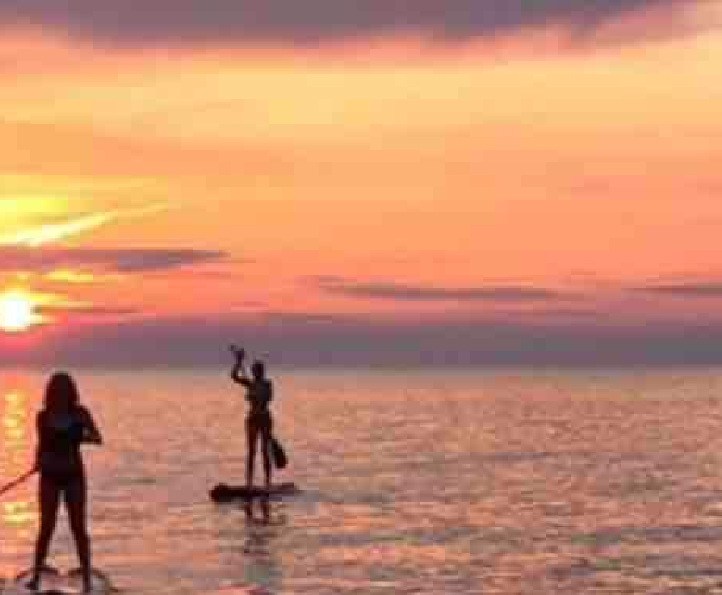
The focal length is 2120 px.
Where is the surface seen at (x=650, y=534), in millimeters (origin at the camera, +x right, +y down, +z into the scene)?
(6581, 5388, 48072)

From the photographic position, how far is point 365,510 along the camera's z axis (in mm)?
56233

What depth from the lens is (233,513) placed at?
178 ft

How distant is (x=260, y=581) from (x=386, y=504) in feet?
71.8

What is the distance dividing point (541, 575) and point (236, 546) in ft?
26.2

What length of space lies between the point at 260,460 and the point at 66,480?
46.5 metres

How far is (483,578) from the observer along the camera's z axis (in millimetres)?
38419

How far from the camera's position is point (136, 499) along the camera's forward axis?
61054 millimetres

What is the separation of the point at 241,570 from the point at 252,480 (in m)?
23.8

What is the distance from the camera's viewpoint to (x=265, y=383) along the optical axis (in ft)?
178

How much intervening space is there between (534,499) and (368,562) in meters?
20.6

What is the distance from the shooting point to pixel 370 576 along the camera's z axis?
1520 inches

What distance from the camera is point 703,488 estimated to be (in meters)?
66.3

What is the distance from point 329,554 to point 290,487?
16.7 meters

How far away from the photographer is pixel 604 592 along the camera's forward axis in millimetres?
36018

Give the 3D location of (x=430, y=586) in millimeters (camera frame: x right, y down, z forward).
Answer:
(1202, 5014, 36793)

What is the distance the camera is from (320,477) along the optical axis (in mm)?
72749

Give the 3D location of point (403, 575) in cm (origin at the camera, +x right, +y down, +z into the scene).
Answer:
(78, 510, 3890)
